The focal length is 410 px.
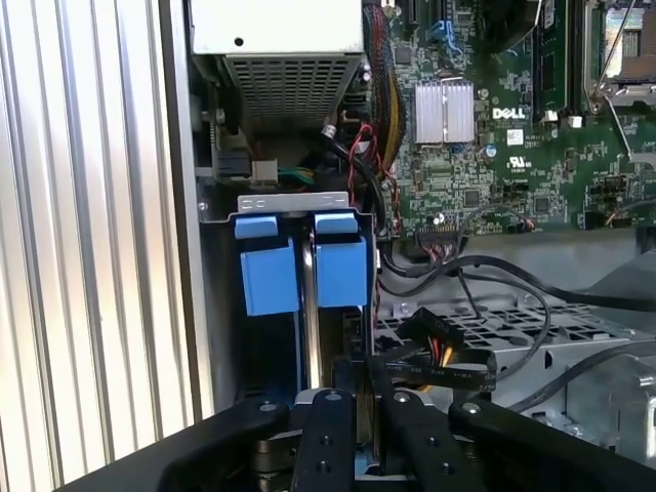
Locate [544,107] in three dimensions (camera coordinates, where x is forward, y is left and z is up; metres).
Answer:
(0.300, -0.161, 0.108)

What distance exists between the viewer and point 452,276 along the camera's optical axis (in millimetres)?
314

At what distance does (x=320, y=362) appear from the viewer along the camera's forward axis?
0.175 m

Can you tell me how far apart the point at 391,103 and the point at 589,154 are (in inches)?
7.70

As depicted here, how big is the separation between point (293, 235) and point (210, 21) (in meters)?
0.085

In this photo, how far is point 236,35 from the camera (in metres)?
0.145

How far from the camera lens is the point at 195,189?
0.489 ft

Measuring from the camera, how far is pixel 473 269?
0.331 m

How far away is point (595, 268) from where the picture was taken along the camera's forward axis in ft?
1.128

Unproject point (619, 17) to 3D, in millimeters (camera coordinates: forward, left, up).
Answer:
(310, -225, 180)

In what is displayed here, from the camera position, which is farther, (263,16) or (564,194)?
(564,194)

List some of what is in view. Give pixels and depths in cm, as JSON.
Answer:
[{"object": "disk", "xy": [310, 309], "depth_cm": 17.3}]

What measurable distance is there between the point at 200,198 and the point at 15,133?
0.768 ft

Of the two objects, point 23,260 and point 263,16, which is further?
point 23,260

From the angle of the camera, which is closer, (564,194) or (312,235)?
(312,235)

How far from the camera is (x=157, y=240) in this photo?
31.2cm

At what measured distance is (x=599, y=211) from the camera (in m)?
0.316

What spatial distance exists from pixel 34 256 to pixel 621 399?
39.0cm
